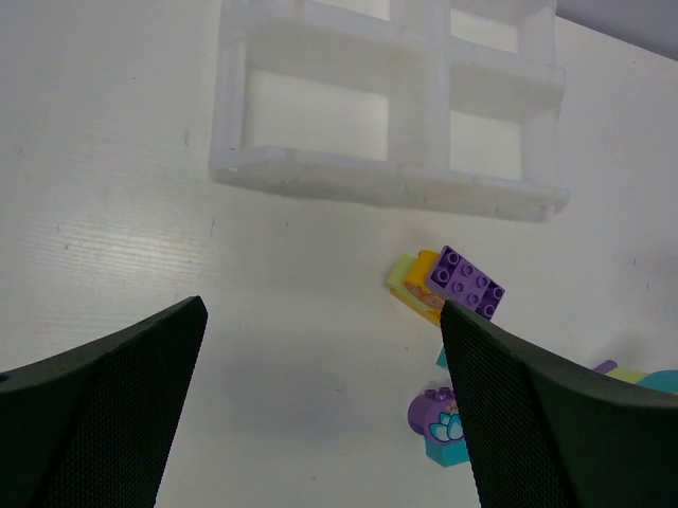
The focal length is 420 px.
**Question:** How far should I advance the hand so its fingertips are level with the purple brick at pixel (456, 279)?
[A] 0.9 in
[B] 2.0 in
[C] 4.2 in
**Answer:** C

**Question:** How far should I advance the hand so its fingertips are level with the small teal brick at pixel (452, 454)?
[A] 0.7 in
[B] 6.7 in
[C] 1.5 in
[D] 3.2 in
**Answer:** A

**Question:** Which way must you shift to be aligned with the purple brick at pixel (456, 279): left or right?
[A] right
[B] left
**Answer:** A

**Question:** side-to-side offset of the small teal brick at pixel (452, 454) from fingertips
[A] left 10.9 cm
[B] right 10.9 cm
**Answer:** B

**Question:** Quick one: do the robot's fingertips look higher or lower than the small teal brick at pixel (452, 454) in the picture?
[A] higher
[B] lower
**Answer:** A

